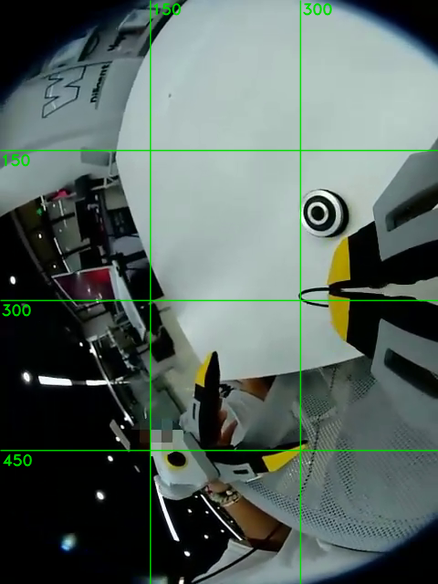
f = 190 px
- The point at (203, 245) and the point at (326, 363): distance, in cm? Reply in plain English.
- Roughly 26.6 cm.
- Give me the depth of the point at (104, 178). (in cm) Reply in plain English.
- Estimated at 162.9 cm.
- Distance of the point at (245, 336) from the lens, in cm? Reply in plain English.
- About 31.6 cm from the camera.
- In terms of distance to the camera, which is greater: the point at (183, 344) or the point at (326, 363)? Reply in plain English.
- The point at (183, 344) sits farther back.
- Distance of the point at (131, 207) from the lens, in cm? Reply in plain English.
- About 62.7 cm.
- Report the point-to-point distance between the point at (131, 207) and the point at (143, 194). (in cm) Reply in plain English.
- 17.8 cm
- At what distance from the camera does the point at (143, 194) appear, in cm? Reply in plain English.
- It's roughly 49.7 cm from the lens.
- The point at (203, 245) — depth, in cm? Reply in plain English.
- I'd estimate 32.8 cm.
